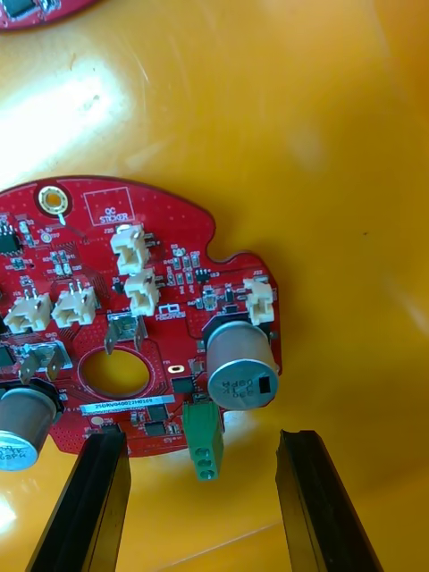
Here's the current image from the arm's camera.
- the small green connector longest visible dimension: 2.1 cm
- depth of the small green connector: 9.6 cm
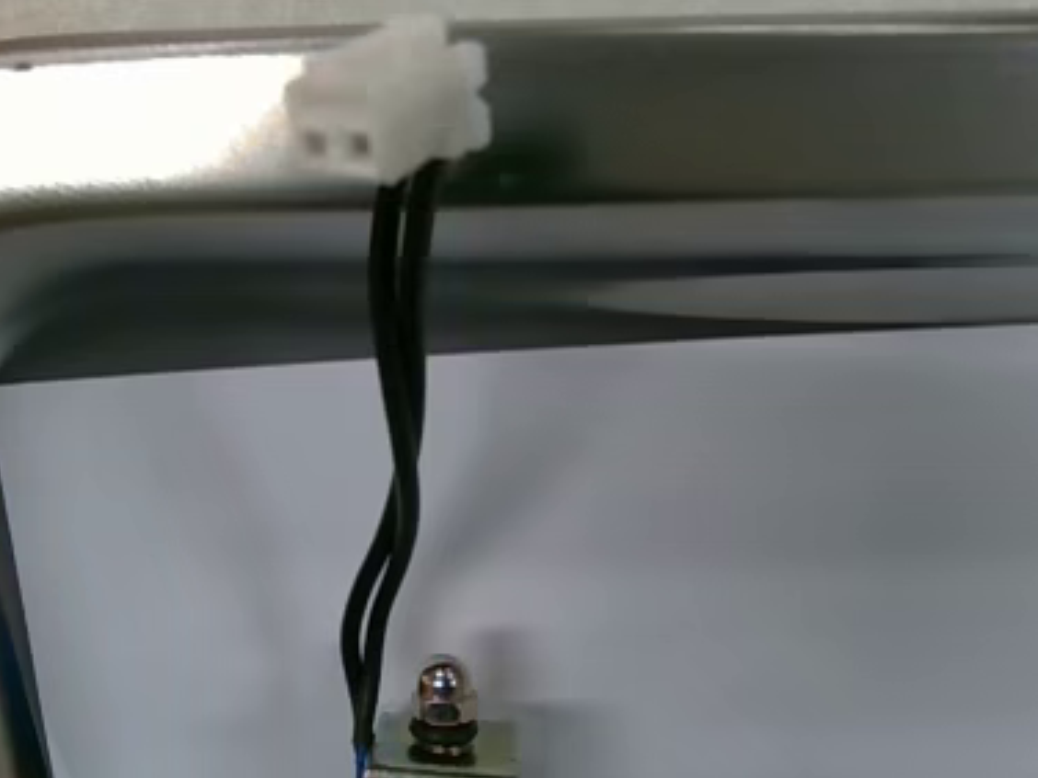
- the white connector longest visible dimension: 1.4 cm
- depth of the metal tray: 7.0 cm
